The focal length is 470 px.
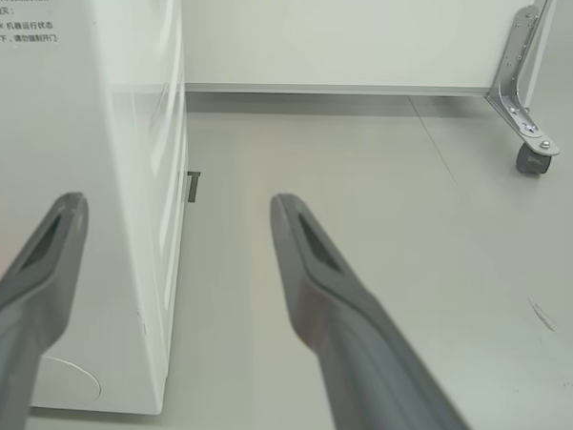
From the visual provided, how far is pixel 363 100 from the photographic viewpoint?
1.08 m

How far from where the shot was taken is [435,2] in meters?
0.86

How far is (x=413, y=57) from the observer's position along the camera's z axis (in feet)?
3.02

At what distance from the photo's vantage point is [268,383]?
0.55 m

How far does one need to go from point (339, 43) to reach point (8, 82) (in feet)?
2.46

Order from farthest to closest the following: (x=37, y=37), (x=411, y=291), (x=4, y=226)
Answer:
(x=411, y=291), (x=4, y=226), (x=37, y=37)

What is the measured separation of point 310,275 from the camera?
91mm

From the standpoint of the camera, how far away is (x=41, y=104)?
22.7 cm

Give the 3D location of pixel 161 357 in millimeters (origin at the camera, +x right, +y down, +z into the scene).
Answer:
(-127, 147, 469)

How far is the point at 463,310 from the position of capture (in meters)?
0.67

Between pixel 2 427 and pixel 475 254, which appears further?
pixel 475 254

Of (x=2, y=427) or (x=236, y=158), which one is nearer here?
(x=2, y=427)

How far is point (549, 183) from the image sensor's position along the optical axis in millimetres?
891

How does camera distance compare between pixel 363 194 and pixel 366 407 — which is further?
pixel 363 194

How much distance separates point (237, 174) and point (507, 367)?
1.566 ft

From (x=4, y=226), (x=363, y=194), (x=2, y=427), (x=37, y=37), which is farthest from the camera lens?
(x=363, y=194)

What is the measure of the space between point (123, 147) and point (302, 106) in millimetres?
813

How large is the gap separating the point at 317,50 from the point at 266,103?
0.662ft

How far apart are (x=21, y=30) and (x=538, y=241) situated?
759mm

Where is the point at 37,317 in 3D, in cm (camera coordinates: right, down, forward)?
(-4.2, 1.8, 7.3)

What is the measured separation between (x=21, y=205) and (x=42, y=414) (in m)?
0.33

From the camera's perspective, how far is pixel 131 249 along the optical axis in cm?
31.2

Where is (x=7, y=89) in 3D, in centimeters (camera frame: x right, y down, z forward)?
(-14.6, -6.7, 21.8)
